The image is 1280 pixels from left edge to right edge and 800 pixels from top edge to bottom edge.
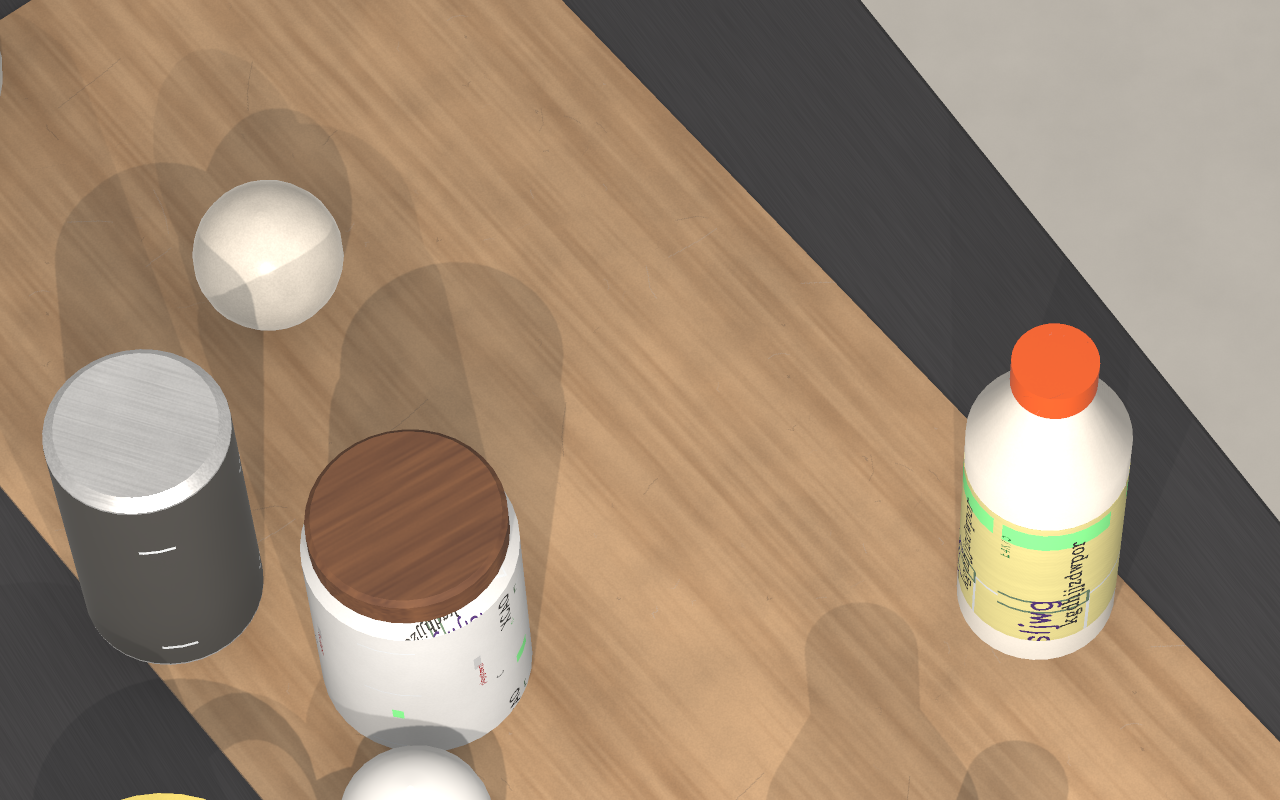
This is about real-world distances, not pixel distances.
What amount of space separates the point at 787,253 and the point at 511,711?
0.22m

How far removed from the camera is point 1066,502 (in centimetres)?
164.6

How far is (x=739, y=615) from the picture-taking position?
1758 mm

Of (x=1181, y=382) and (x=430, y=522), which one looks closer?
(x=430, y=522)

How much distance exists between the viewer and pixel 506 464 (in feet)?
5.88

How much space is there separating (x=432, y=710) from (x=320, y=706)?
0.06 m

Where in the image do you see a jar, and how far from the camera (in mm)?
[416,590], 1639 mm

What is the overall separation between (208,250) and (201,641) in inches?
5.98

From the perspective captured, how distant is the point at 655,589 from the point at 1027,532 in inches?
6.50

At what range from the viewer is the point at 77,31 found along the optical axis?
6.227 ft

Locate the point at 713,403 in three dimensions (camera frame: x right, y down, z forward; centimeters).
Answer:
(2.8, 0.1, 180.3)

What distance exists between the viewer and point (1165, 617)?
175.5cm

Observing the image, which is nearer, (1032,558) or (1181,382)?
(1032,558)

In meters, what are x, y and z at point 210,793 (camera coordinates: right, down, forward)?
(-0.155, 0.142, 1.730)

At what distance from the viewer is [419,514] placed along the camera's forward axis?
165.4cm

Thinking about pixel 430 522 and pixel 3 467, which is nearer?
pixel 430 522

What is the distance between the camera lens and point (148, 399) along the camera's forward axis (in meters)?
1.67

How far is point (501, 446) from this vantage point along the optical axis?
1.80 metres

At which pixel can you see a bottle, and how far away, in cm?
(1043,499), 164.5 cm
